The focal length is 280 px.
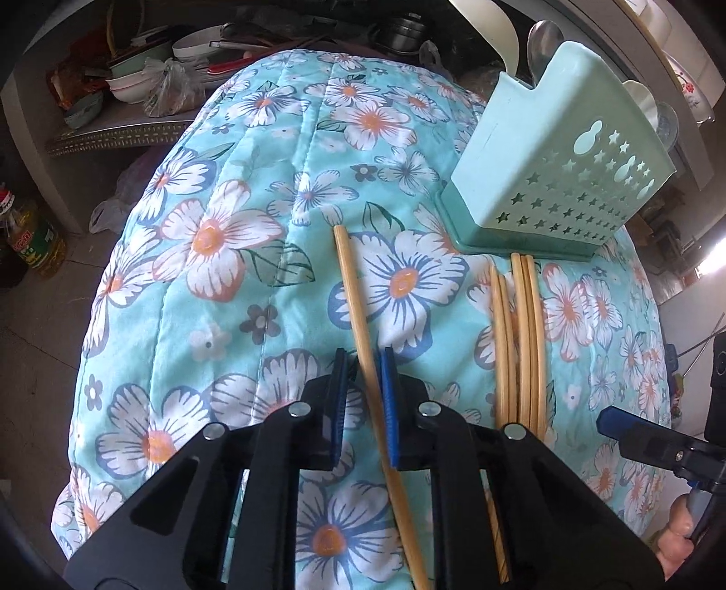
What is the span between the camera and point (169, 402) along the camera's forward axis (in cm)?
9.0

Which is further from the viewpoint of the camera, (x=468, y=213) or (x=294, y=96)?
(x=294, y=96)

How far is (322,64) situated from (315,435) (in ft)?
1.06

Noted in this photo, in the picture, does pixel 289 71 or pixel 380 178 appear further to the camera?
pixel 289 71

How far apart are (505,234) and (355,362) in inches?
4.86

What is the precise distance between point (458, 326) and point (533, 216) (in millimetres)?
87

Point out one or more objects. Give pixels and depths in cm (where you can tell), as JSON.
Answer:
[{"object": "mint-green utensil holder", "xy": [558, 181], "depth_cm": 12.1}, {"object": "oil bottle", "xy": [32, 231]}, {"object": "floral quilt", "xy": [218, 317], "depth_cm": 10.8}, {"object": "low shelf", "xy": [113, 132]}, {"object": "single wooden chopstick", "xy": [351, 282], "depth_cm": 13.1}]

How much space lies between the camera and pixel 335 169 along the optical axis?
0.16m

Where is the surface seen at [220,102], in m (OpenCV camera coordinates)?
(-0.130, -0.168, 0.185)

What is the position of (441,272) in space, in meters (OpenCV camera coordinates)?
(0.042, -0.009, 0.149)

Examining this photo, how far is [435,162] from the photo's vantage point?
0.631 ft

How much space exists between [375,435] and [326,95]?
0.25 metres

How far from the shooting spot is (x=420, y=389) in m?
0.09

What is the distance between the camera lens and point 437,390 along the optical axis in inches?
4.81

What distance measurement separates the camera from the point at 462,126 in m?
0.23

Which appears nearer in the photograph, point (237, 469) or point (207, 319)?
point (237, 469)

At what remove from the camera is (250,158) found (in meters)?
0.15

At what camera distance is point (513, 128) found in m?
0.11
